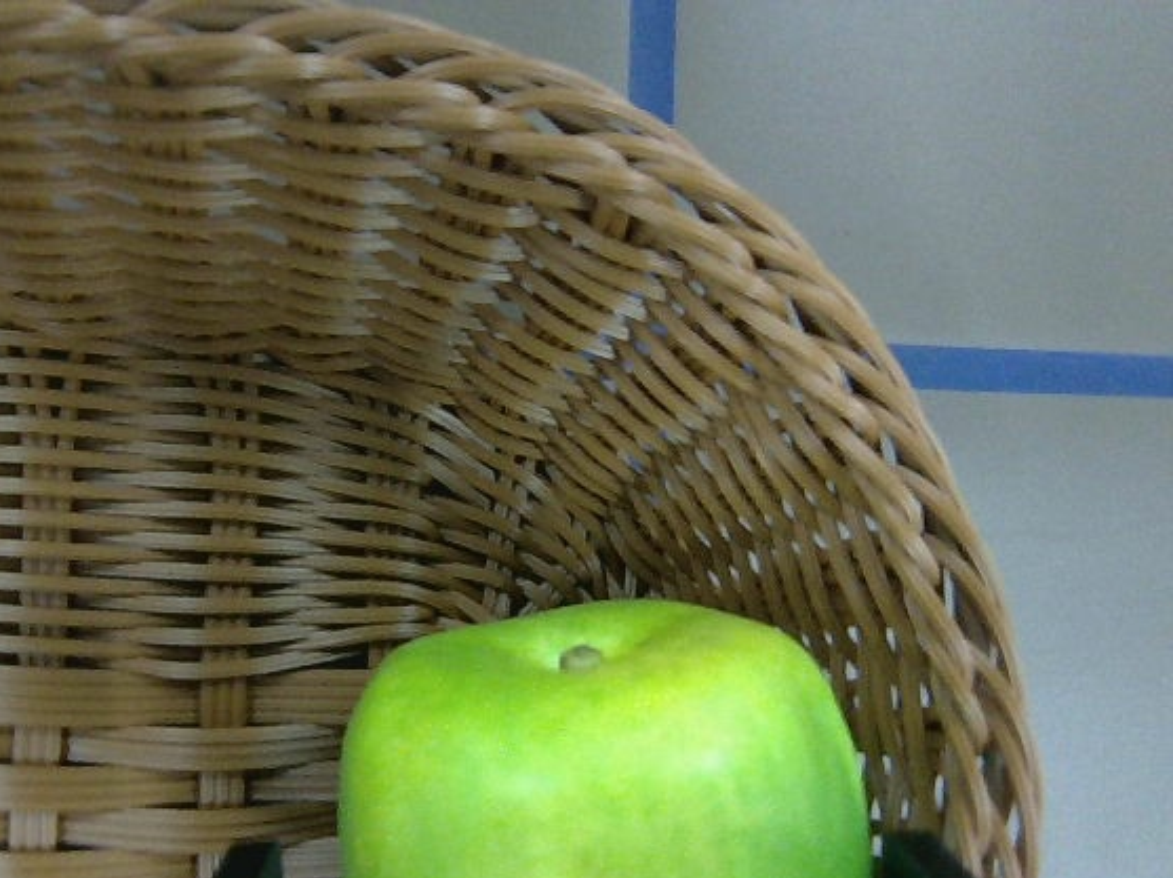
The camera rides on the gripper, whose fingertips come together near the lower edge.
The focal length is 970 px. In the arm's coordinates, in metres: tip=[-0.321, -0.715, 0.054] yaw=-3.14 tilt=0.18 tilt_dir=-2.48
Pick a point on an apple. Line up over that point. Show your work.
Apple: at (605, 811)
Where the gripper would land: (577, 864)
Error right in the image ≈ -0.003 m
Error up in the image ≈ 0.019 m
Image right, in the arm's axes = (cos(yaw), sin(yaw)) = (cos(-3.14), sin(-3.14)) = (-1.000, -0.002)
Image up, in the arm's axes = (-sin(yaw), cos(yaw)) = (0.002, -1.000)
Move = error right × image right + error up × image up = -0.003 × (-1.000, -0.002) + 0.019 × (0.002, -1.000) = (0.003, -0.019) m
Target = tip + move = (-0.321, -0.715) + (0.003, -0.019) = (-0.318, -0.734) m
Distance to move = √(0.003² + (-0.019)²) = 0.019 m
Lined up before moving (within 0.02 m)? 0.019 < 0.02, so yes
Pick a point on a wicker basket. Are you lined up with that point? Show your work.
Wicker basket: at (276, 337)
Where the gripper would land: (577, 864)
Error right in the image ≈ -0.050 m
Error up in the image ≈ 0.093 m
Image right, in the arm's axes = (cos(yaw), sin(yaw)) = (cos(-3.14), sin(-3.14)) = (-1.000, -0.002)
Image up, in the arm's axes = (-sin(yaw), cos(yaw)) = (0.002, -1.000)
Move = error right × image right + error up × image up = -0.050 × (-1.000, -0.002) + 0.093 × (0.002, -1.000) = (0.050, -0.093) m
Target = tip + move = (-0.321, -0.715) + (0.050, -0.093) = (-0.271, -0.808) m
Distance to move = √(0.050² + (-0.093)²) = 0.106 m
Lined up (within 0.02 m)? 0.106 ≥ 0.02, so no
